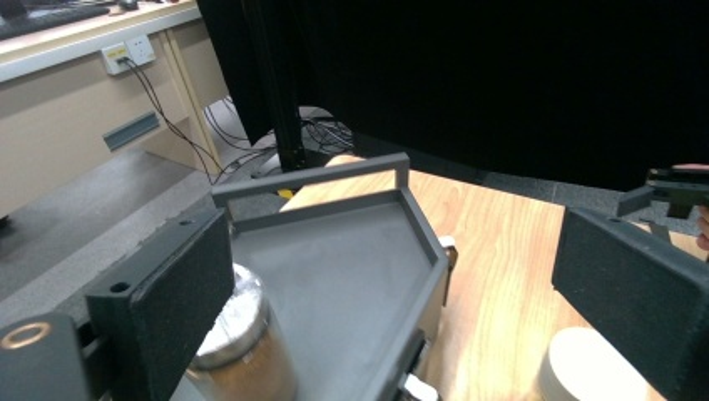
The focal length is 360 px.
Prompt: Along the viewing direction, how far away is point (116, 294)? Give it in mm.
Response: 59 millimeters

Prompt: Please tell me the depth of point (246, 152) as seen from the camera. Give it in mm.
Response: 2079 millimeters

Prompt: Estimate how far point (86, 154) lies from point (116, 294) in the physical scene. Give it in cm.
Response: 161.1 centimeters

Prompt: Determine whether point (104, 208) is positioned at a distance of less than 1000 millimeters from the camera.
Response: no

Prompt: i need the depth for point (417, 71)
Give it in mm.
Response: 734 millimeters

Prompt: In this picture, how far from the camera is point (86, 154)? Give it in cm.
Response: 134.1 centimeters

